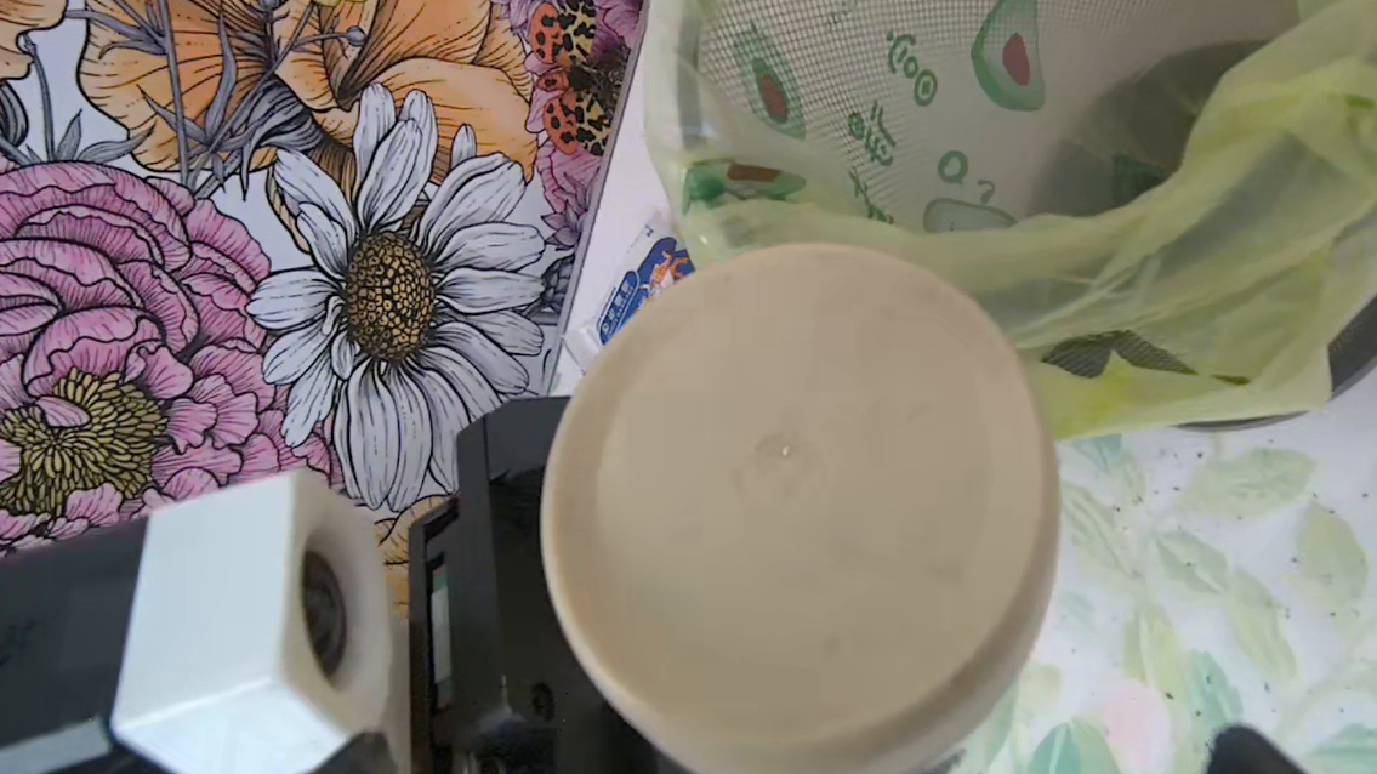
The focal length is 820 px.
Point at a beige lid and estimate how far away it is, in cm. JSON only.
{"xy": [800, 470], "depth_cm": 12.2}
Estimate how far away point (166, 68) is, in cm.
56.2
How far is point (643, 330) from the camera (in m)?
0.141
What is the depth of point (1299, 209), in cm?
15.6
